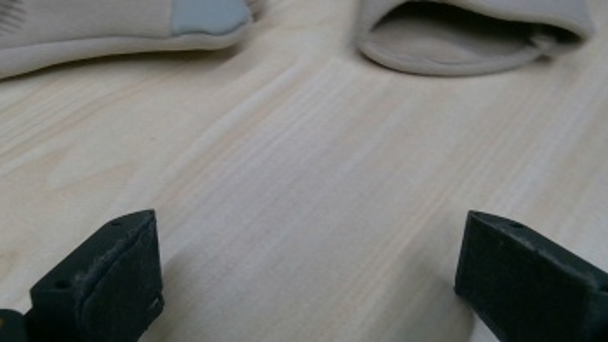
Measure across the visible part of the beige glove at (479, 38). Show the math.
True span ~ 8.4 cm
Opposite edges: (356, 38), (586, 38)
Apparent span = 586 - 356 = 230 px
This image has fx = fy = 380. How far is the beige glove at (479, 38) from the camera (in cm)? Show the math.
Distance from the camera = focal length * true span / apparent span = 380 * 8.4 / 230 = 13.9 cm
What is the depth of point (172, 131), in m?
0.129
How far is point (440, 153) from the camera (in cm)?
12.6
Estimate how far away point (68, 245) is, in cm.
10.9
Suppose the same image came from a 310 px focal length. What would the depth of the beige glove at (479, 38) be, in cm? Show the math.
Distance from the camera = focal length * true span / apparent span = 310 * 8.4 / 230 = 11.3 cm
